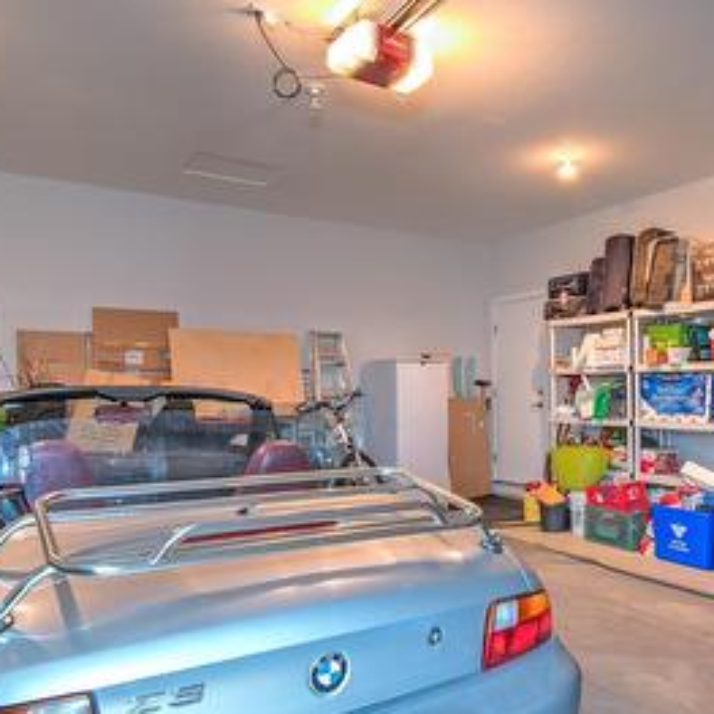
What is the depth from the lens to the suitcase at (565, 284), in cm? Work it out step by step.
Edges: (546, 286), (589, 283)
Actual span across the line of sight ~ 39.0 cm
Apparent span = sqrt((589 - 546)**2 + (286 - 283)**2) = 43 px
Focal length ~ 690 px
Distance from the camera = focal length * actual span / apparent span = 690 * 39.0 / 43 = 625.8 cm
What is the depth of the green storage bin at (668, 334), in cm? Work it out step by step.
Edges: (643, 335), (689, 335)
Actual span across the line of sight ~ 35.5 cm
Apparent span = 689 - 643 = 46 px
Distance from the camera = focal length * actual span / apparent span = 690 * 35.5 / 46 = 532.5 cm
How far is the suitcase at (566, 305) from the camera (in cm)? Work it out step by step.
Edges: (544, 305), (588, 300)
Actual span across the line of sight ~ 40.6 cm
Apparent span = sqrt((588 - 544)**2 + (305 - 300)**2) = 44 px
Distance from the camera = focal length * actual span / apparent span = 690 * 40.6 / 44 = 636.7 cm
